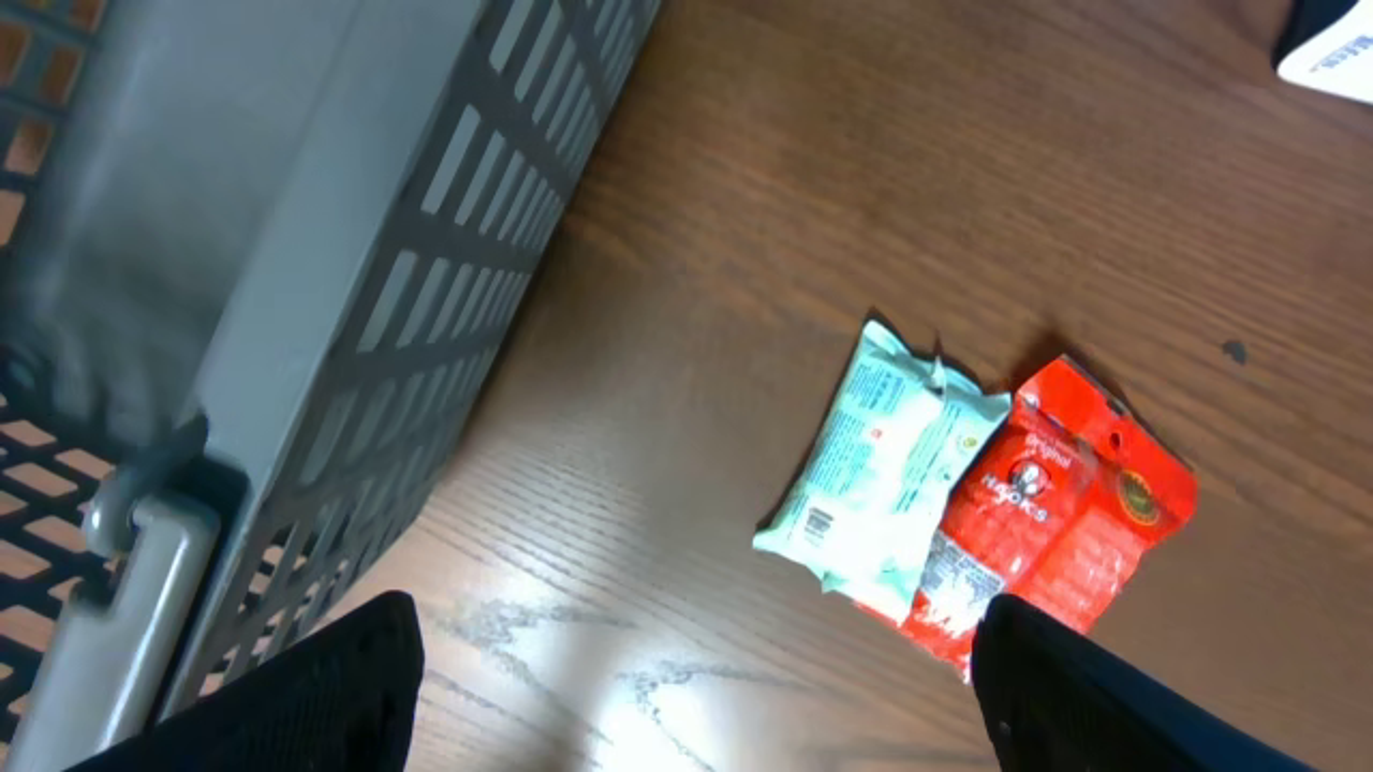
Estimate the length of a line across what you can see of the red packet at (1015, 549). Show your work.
Physical span ≈ 15.8 cm
Edge pixels: (927, 646), (1135, 420)
Span in pixels = √((1135 - 927)² + (646 - 420)²) = 307 px
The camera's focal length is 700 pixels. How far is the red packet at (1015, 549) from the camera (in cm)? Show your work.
Depth = focal length · physical span / span in pixels = 700 · 15.8 / 307 = 36.0 cm
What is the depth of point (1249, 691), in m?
0.379
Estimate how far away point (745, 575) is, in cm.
38.2
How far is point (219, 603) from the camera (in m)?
0.107
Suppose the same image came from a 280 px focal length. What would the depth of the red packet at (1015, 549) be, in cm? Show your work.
Depth = focal length · physical span / span in pixels = 280 · 15.8 / 307 = 14.4 cm
